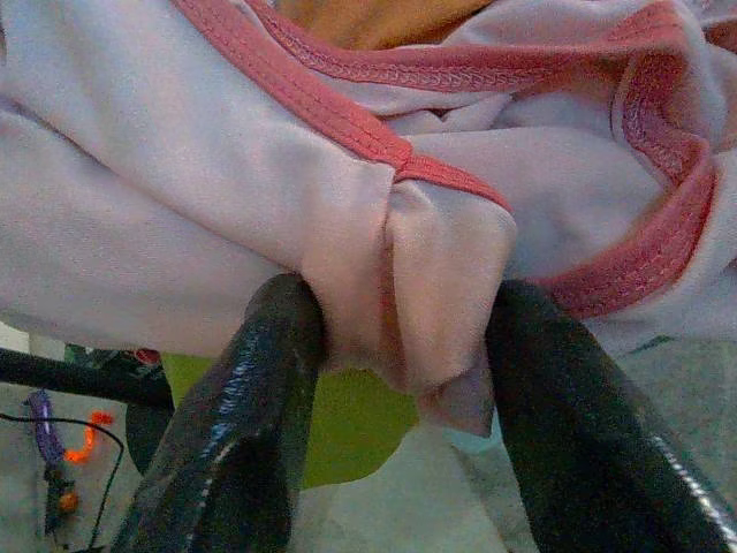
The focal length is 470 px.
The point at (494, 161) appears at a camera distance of 9.7 centimeters.
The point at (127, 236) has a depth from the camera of 10.3 centimeters.
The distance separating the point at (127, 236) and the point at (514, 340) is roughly 8.5 centimeters.
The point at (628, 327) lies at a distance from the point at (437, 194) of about 5.0 centimeters.
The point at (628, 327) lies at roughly 9.7 centimeters from the camera.
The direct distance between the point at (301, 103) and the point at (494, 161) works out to 4.3 centimeters.
